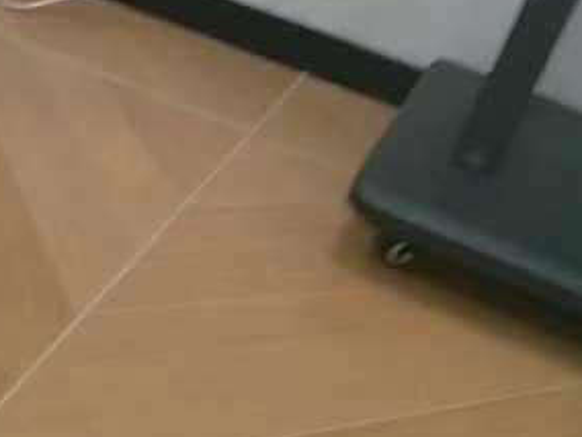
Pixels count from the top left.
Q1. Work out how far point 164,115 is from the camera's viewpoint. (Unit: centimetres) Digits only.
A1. 89.5

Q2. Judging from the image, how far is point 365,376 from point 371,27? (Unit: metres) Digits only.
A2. 0.600

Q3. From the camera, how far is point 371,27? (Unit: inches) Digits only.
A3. 42.7

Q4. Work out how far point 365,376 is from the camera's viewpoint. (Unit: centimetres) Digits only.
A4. 60.7

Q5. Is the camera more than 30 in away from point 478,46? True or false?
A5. true

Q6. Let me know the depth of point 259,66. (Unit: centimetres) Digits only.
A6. 109.8

